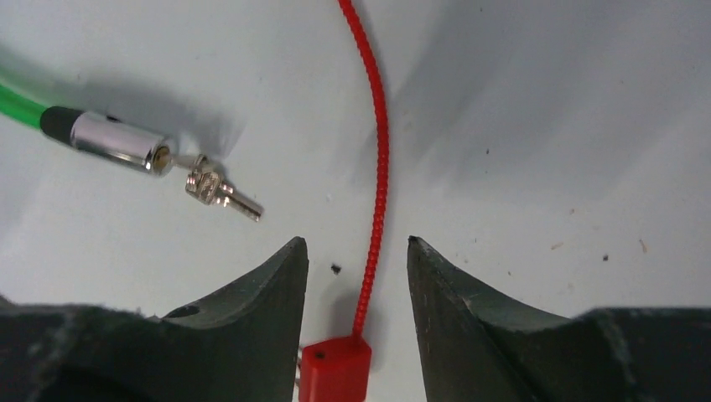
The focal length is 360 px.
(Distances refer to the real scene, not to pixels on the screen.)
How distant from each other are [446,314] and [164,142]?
5.86 inches

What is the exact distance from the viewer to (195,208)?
186 millimetres

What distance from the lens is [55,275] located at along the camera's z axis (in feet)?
0.68

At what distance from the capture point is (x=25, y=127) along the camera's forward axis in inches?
7.40

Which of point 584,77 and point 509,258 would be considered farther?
point 509,258

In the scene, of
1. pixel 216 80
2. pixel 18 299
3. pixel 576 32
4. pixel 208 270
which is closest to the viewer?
pixel 576 32

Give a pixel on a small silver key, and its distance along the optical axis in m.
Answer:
[220,193], 0.178 m

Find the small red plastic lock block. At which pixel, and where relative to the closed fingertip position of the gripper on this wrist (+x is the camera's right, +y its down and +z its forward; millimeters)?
(335,370), offset (-10, 63, 21)

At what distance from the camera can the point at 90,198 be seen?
193mm

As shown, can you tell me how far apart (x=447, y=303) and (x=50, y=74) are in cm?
21.8

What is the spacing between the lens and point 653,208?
160 millimetres

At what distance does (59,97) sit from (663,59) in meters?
0.28

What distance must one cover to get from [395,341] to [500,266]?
0.07 metres

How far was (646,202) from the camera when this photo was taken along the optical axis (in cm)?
15.9

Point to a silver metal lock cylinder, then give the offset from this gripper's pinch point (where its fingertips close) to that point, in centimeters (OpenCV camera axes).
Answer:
(117,141), offset (-10.9, -4.5, 1.4)

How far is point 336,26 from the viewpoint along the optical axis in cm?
15.8

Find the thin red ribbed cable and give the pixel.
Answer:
[381, 151]

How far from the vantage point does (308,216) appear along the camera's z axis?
0.18 meters

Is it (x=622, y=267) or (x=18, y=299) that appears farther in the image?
(x=18, y=299)

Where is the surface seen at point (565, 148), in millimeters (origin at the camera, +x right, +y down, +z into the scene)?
(92, -24, 158)

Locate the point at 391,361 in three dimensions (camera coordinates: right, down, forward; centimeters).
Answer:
(1.8, 8.5, 19.3)
